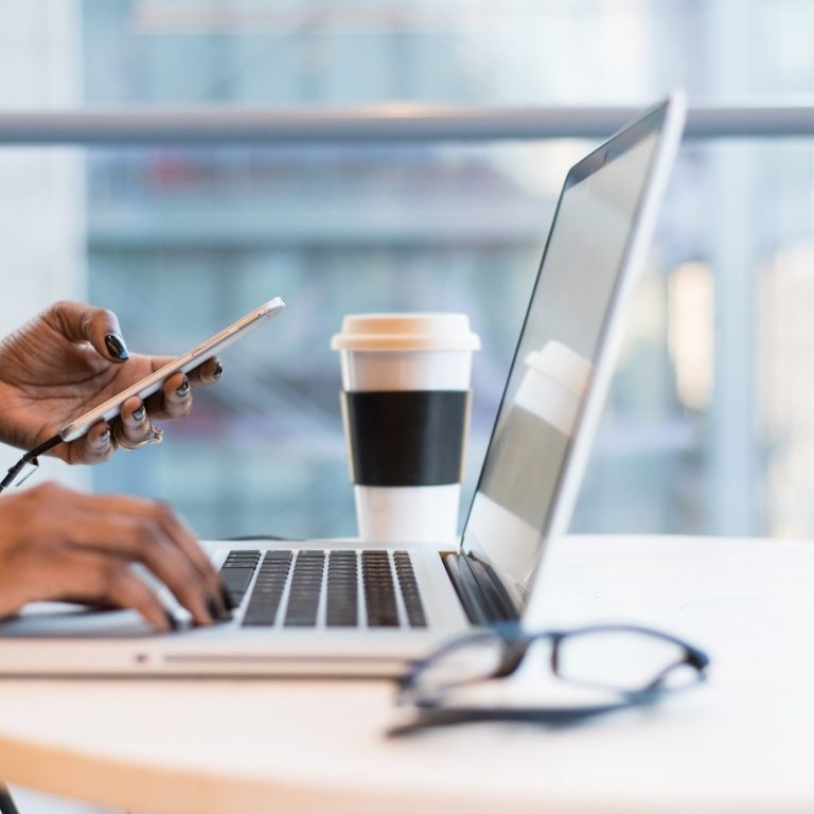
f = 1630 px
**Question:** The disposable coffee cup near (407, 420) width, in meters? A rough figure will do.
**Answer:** approximately 0.08 meters

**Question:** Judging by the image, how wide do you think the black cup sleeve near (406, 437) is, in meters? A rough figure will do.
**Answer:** approximately 0.08 meters

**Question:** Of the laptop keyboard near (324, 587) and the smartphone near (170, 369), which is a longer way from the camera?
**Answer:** the smartphone

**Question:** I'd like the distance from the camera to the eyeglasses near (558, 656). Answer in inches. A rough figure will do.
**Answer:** approximately 27 inches

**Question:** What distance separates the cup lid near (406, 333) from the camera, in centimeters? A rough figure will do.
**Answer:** approximately 102 centimeters

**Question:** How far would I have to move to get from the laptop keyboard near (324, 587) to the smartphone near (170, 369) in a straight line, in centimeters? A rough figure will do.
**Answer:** approximately 19 centimeters

